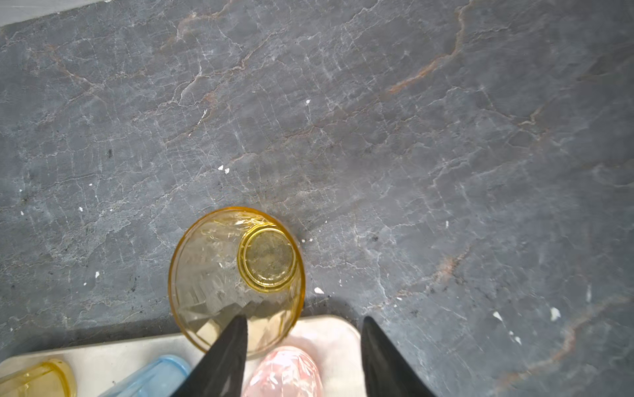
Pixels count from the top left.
the counter at (x=446, y=154) observed depth: 8.4 inches.
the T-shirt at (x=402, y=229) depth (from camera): Not visible.
point (x=280, y=156) z-depth: 9.0 inches.
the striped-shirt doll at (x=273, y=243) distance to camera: Can't see any striped-shirt doll.
